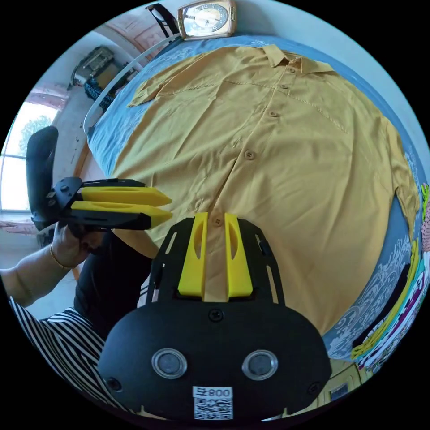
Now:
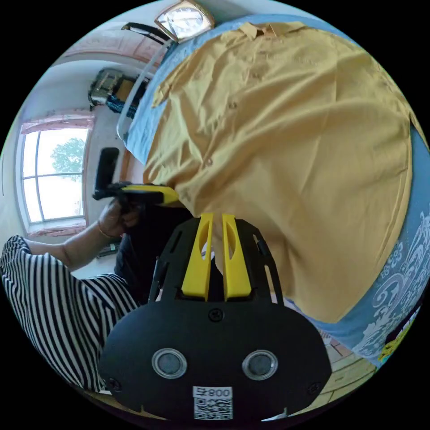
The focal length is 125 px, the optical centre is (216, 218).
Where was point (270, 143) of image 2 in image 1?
[274, 204]
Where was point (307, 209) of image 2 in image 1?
[296, 271]
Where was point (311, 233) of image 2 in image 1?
[296, 289]
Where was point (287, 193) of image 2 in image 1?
[282, 257]
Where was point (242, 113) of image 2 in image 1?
[250, 159]
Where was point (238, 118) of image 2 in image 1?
[244, 163]
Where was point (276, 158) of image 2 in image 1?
[277, 222]
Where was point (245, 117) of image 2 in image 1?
[252, 165]
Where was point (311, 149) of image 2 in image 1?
[309, 218]
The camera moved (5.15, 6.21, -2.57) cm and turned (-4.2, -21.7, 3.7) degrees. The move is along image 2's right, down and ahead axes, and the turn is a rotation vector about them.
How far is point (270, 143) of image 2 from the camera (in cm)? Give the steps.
In image 1: (274, 204)
Lens distortion: too large to triangulate
Depth ≈ 13.3 cm
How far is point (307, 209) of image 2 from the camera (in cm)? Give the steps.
In image 1: (296, 271)
Lens distortion: too large to triangulate
Depth ≈ 11.7 cm
